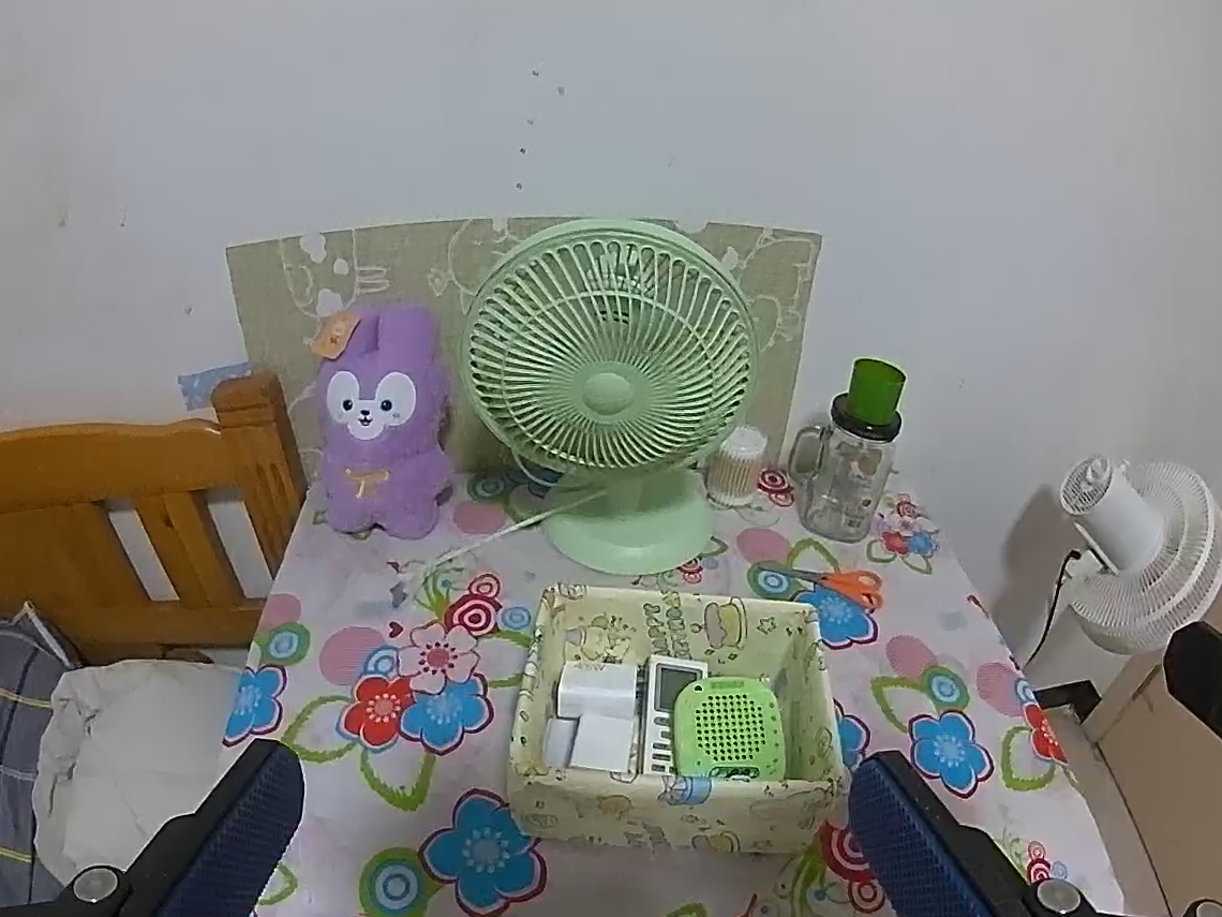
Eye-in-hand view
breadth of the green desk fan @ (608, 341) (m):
0.213
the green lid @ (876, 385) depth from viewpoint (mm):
547
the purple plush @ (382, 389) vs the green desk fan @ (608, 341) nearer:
green desk fan
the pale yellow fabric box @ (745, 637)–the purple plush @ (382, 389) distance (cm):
39.2
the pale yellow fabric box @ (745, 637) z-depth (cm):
47.3
